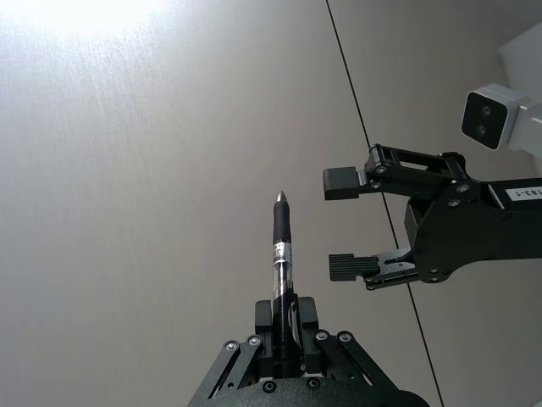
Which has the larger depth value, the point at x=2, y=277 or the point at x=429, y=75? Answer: the point at x=429, y=75
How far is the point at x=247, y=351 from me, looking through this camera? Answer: approx. 140 millimetres
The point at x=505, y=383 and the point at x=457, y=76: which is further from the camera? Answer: the point at x=457, y=76
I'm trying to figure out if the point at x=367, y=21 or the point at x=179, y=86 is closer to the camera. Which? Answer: the point at x=179, y=86
